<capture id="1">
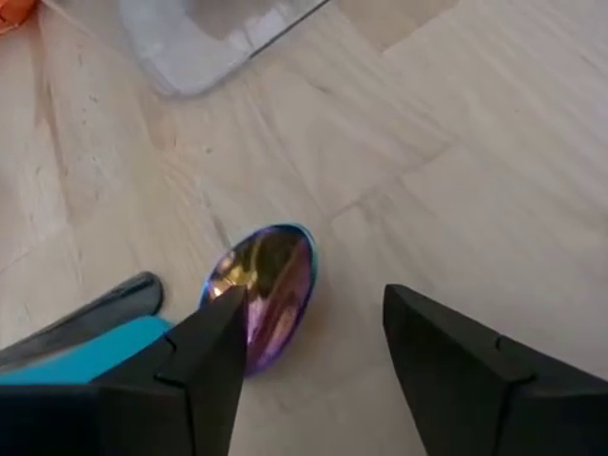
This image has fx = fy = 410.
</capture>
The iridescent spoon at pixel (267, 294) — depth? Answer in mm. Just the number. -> 108
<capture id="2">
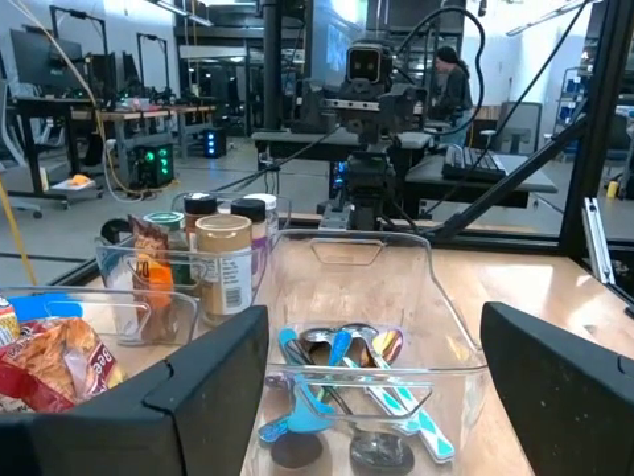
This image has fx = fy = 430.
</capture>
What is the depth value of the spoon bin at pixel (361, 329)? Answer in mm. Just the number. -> 435
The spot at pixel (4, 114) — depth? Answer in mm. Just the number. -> 3384
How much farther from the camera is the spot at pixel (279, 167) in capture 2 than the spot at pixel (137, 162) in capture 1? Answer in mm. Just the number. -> 1053
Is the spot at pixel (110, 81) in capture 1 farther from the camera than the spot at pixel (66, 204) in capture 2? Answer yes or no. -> No.
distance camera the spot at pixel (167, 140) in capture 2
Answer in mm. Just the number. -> 4802
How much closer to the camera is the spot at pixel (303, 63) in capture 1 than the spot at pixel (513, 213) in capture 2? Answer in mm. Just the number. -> 753
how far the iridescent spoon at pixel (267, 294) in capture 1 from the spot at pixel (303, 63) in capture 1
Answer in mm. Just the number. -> 95
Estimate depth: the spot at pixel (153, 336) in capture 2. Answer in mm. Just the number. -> 432
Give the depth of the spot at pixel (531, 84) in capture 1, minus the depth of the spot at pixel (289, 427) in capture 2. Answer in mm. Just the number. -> -169
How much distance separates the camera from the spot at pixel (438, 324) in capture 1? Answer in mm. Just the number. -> 81
